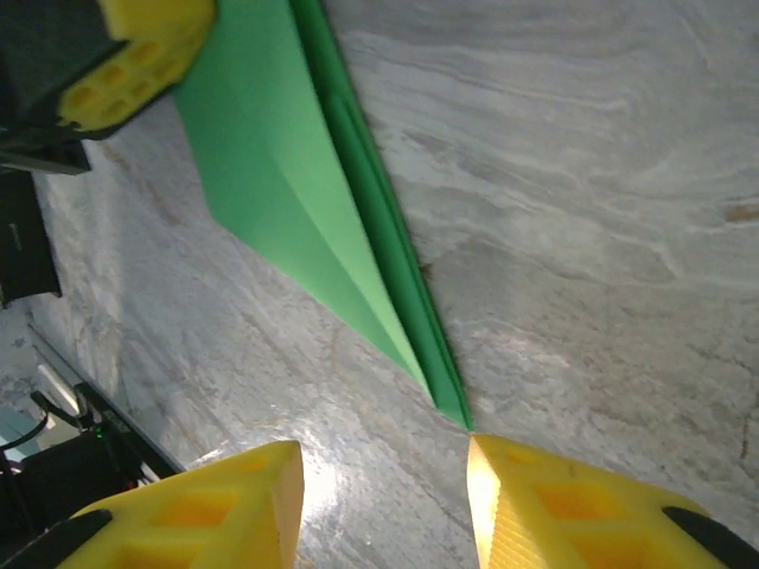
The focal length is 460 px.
- the green paper at [293, 177] relative to the jaws, all three axes please
Roughly is fine. Reply in plain English.
- 0.03 metres left, 0.04 metres up and 0.08 metres forward from the fingertips.
